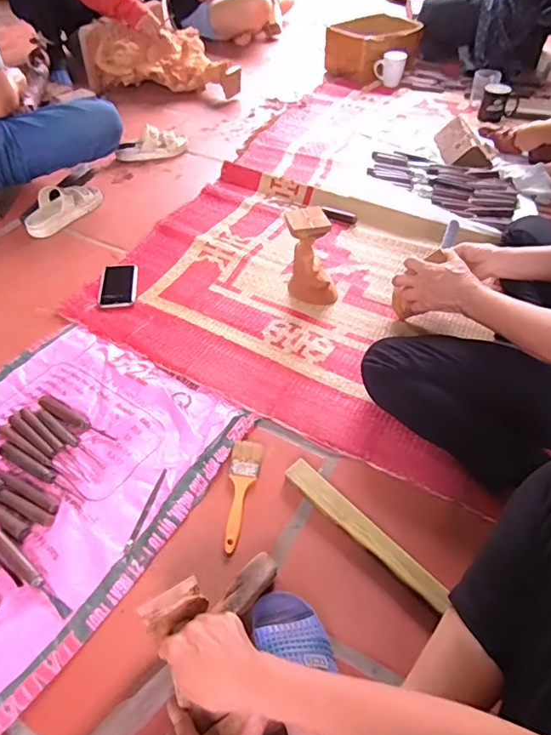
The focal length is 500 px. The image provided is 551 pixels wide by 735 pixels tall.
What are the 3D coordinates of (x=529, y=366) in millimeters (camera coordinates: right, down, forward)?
(369, -2, 727)

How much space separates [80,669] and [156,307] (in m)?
0.663

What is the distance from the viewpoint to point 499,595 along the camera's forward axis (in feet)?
1.507

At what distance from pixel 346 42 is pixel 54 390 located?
172.0 centimetres

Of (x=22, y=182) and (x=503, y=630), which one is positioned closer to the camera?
(x=503, y=630)

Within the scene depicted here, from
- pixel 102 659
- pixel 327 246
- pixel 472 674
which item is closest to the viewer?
pixel 472 674

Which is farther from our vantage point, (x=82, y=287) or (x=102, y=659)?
(x=82, y=287)

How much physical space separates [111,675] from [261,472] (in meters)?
0.329

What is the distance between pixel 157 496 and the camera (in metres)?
0.762

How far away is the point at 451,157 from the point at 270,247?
67.1cm

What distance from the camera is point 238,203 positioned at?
132.7cm

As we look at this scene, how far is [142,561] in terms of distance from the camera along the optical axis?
2.271 ft

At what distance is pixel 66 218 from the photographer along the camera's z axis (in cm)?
127.1

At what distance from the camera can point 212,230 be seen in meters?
1.242

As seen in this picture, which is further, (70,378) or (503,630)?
(70,378)

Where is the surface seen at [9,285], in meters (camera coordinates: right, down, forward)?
(-0.596, -0.184, 1.099)

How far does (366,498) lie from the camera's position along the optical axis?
29.96 inches

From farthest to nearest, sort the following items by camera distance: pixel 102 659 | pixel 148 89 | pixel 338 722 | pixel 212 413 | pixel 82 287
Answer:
pixel 148 89, pixel 82 287, pixel 212 413, pixel 102 659, pixel 338 722

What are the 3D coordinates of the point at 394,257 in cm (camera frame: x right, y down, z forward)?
(28.0, -25.9, 116.8)

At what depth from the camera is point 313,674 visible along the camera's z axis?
1.395 ft

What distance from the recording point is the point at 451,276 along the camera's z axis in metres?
0.811

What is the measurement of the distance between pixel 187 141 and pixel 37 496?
1.219m

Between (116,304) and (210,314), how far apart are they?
0.665 feet
